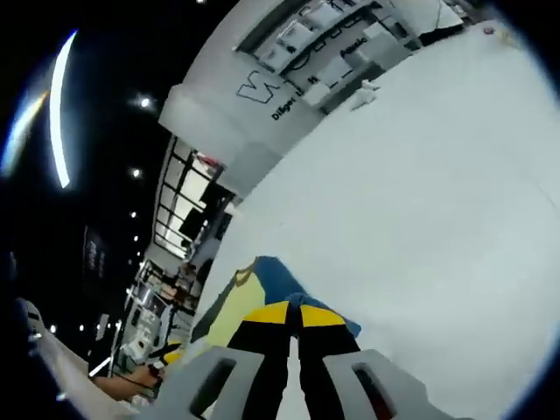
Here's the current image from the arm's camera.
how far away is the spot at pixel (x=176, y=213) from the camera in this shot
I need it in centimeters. 463.0 centimeters
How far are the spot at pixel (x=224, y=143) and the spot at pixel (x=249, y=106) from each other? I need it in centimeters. 66.0 centimeters
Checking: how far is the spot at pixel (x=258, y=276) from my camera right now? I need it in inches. 17.4 inches
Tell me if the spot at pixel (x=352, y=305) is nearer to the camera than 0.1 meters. No
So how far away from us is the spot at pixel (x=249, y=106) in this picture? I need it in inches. 87.7 inches
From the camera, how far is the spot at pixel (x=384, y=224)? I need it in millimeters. 237 millimeters
